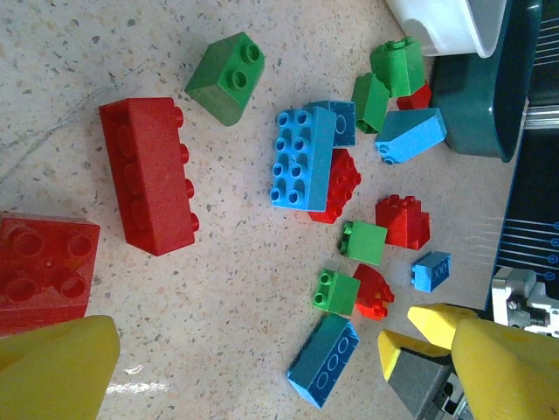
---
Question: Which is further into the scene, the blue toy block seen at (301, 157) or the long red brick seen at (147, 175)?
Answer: the blue toy block

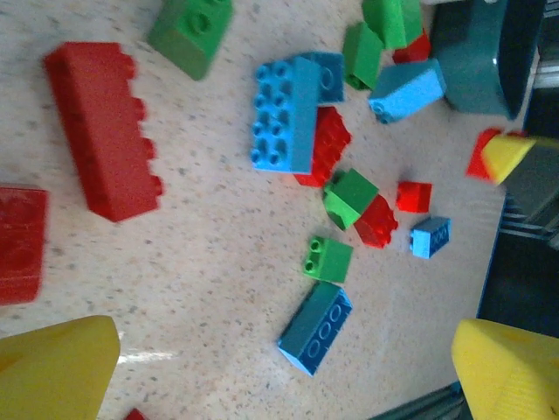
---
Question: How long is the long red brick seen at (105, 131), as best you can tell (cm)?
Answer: 6.2cm

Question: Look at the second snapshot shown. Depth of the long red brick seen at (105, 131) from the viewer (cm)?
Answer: 12.0cm

